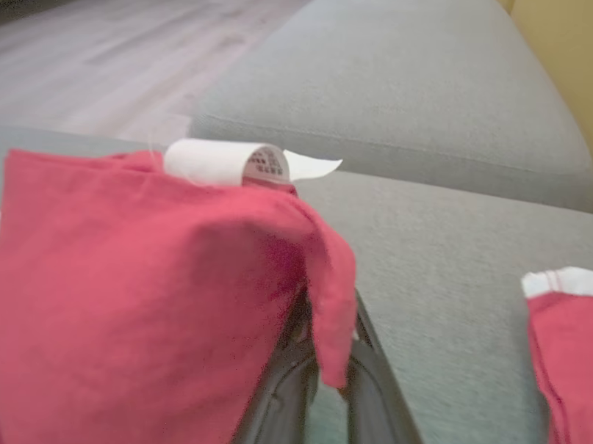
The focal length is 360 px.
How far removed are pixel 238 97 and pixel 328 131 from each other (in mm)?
136

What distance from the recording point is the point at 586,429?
0.399ft

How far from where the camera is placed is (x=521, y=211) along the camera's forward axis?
0.993 feet

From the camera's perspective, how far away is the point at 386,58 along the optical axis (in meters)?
0.576

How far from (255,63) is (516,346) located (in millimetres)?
540

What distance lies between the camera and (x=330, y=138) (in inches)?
18.37

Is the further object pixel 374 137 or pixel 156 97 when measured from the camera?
pixel 156 97

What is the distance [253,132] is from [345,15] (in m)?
0.455

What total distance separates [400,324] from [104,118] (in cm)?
128.6

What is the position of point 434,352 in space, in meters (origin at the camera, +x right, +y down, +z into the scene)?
(0.073, 0.069, 0.180)

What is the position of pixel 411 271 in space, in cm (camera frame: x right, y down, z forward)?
(7.5, 3.2, 22.8)

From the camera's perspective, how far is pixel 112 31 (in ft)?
6.325

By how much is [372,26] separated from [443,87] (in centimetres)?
27.3

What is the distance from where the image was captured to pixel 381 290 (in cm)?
21.3

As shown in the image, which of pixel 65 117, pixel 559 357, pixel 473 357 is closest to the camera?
pixel 559 357

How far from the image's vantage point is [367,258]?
0.773ft

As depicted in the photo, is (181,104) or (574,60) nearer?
(574,60)

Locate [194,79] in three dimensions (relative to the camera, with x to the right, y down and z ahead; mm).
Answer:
(-384, -536, 1476)

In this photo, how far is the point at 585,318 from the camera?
16.2 centimetres

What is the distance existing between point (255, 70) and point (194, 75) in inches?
41.71

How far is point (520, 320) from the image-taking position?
19.7cm

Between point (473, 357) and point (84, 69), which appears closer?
point (473, 357)

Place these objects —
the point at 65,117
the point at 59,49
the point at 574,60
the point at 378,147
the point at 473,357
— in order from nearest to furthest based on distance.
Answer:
the point at 473,357 → the point at 378,147 → the point at 574,60 → the point at 65,117 → the point at 59,49
